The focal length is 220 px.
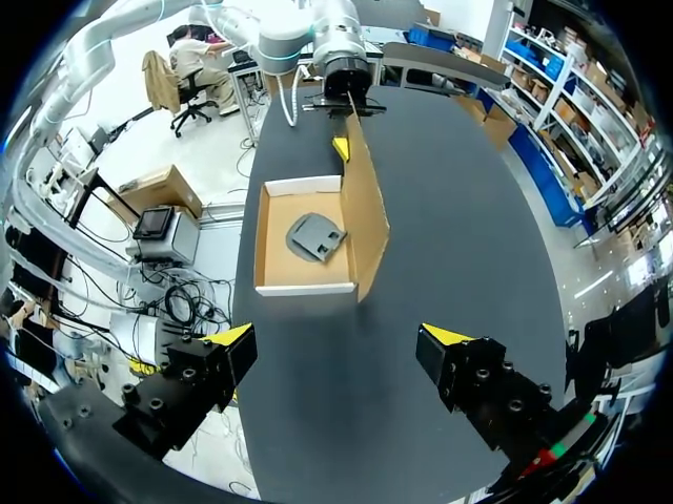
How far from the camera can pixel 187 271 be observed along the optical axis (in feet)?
3.225

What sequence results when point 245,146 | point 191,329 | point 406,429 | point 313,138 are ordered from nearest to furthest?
point 406,429
point 313,138
point 191,329
point 245,146

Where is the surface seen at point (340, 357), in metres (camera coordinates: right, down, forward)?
(0.001, 0.150, 0.293)

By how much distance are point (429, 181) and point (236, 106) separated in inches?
89.71

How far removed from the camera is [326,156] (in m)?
0.452

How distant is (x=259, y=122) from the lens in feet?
4.504

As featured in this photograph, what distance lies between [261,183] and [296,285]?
0.753 feet

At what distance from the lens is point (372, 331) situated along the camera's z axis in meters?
0.310

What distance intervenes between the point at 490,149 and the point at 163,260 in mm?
1546

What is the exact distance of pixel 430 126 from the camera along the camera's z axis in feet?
1.736

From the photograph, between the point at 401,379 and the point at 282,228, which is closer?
the point at 401,379

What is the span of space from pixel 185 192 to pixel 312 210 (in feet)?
3.735

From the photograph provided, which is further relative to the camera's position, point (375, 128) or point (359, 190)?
point (375, 128)

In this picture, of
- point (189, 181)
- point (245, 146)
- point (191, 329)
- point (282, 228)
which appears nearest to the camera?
point (282, 228)

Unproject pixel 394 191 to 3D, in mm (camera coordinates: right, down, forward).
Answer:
(110, -121, 417)

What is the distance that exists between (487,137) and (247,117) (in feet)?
4.850

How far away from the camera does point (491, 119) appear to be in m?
1.213

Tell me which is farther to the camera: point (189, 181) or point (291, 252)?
point (189, 181)

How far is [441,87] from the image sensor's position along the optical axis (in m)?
1.933

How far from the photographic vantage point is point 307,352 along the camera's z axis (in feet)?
0.968

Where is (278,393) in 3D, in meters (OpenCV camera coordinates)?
(-0.089, 0.205, 0.267)

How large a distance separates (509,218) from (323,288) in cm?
45.4

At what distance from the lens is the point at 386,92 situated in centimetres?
60.8
